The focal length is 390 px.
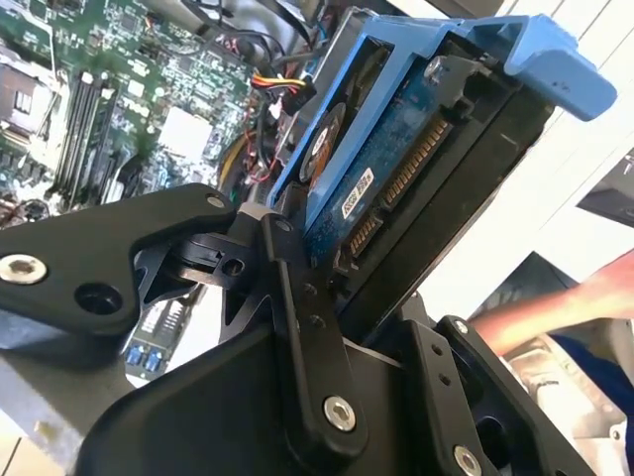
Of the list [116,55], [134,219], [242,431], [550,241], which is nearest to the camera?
[242,431]

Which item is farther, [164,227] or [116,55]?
[116,55]

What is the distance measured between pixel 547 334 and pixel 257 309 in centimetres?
98.0

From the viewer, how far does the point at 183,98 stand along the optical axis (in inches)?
15.61

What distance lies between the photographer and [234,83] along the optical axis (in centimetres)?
39.0

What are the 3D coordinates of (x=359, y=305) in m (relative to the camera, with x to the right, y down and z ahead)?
(0.011, 0.017, 0.102)

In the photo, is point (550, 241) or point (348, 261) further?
point (550, 241)

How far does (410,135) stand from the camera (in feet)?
0.309

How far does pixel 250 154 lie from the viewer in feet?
1.179

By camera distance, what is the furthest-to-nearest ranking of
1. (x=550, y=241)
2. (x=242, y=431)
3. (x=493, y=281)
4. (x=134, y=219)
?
(x=550, y=241) > (x=493, y=281) > (x=134, y=219) > (x=242, y=431)

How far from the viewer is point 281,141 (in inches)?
11.66

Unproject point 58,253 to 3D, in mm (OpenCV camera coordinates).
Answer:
(-45, 2, 67)

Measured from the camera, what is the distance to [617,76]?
1.322ft

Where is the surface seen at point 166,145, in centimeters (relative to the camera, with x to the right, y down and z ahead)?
(-16.2, -10.3, 41.9)

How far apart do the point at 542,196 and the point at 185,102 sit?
433 millimetres

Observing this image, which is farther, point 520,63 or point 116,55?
point 116,55

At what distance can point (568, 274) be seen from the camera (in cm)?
68.7

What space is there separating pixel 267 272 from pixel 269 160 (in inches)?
10.49

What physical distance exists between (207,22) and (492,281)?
1.569ft

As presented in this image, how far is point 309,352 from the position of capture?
7.3 centimetres

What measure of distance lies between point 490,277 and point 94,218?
1.823 ft

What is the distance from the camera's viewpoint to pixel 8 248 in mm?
63

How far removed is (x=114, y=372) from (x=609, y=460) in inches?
38.06
